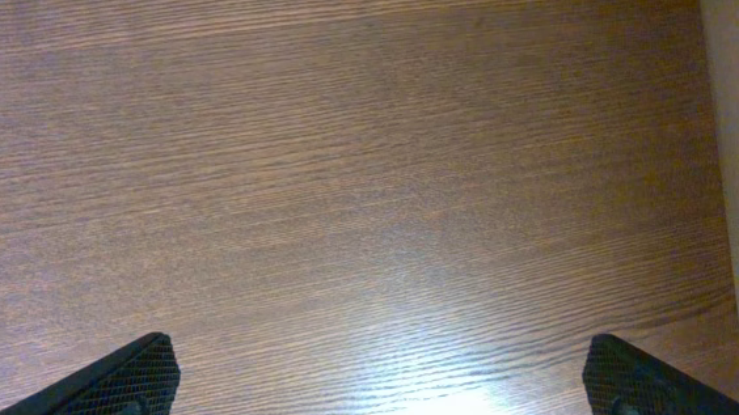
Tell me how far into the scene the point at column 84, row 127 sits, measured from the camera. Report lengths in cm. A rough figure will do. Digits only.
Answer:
26
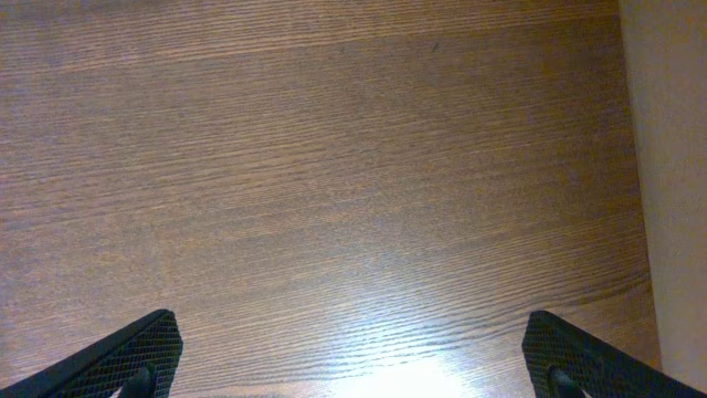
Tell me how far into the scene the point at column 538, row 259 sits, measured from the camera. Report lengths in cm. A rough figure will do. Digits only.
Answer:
33
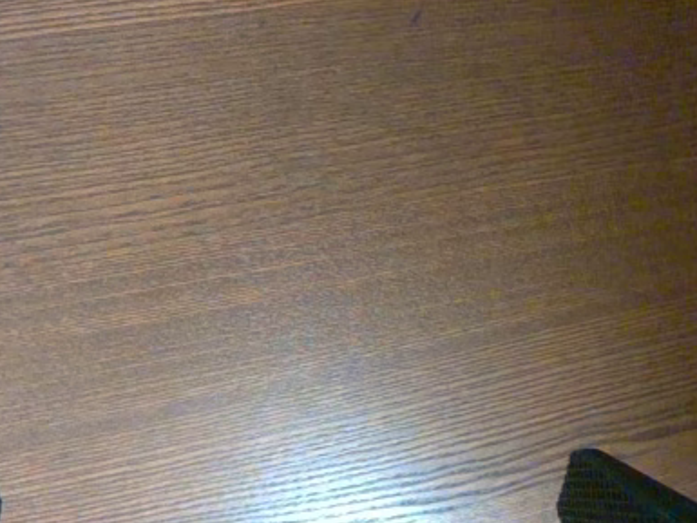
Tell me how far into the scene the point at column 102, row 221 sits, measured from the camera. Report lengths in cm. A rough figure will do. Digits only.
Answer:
26
